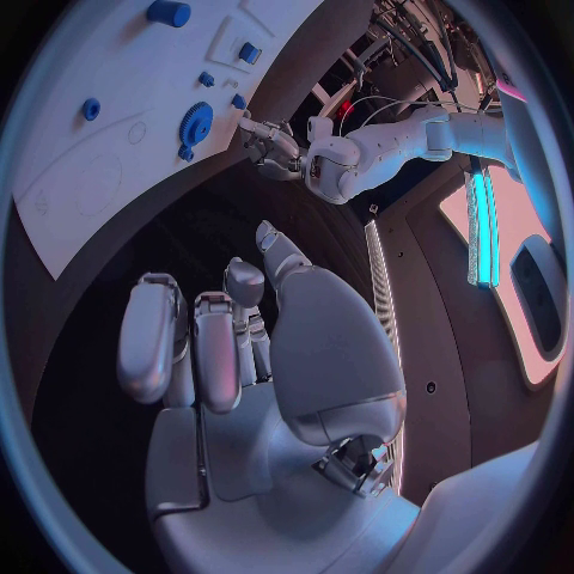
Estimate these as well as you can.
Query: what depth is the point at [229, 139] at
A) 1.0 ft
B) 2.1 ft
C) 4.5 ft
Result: A
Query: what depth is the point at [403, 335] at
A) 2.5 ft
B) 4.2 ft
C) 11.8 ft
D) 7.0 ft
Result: B
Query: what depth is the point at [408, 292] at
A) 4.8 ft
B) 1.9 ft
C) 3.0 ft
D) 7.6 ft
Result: A
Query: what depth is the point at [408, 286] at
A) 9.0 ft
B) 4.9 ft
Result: B
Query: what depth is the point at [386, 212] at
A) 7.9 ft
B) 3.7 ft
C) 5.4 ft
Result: A
